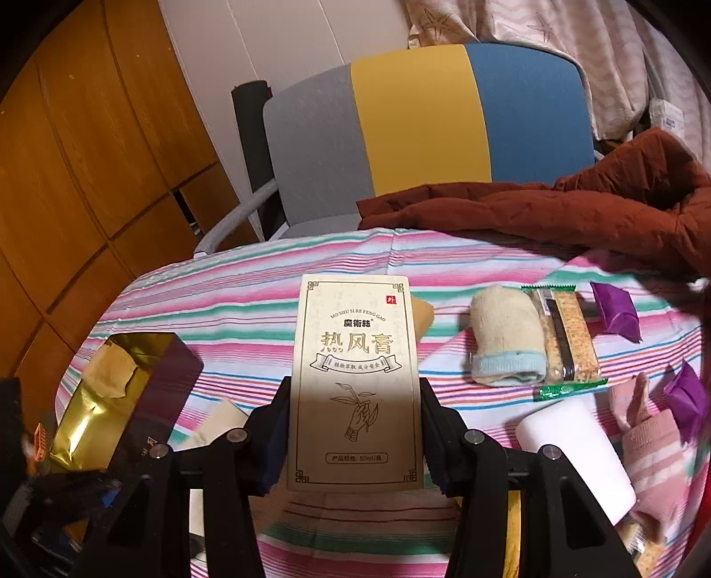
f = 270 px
The spot at pixel column 420, row 160 and the spot at pixel column 357, row 434: distance? Give it in centimeters.
approx. 81 cm
How far is the spot at pixel column 489, row 215 away from the spot at pixel column 545, row 142? Give it in centimeters.
approx. 60 cm
The spot at pixel column 398, row 90 and the spot at pixel column 193, row 127: distance? Give it in centimeters.
approx. 104 cm
how much behind the spot at pixel column 489, row 215 is the spot at pixel column 545, row 142
Give it in centimeters.
approx. 26 cm
how far away is the spot at pixel column 260, row 214 from the camera in this shot
Give it in centimeters.
approx. 109 cm
When you look at this picture and think about how far things are from the camera, which would you say is nearer, the spot at pixel column 193, row 127 or the spot at pixel column 357, row 434?
the spot at pixel column 357, row 434
Is the spot at pixel column 420, row 160 nearer than 30 cm to the camera or not? Yes or no?
no
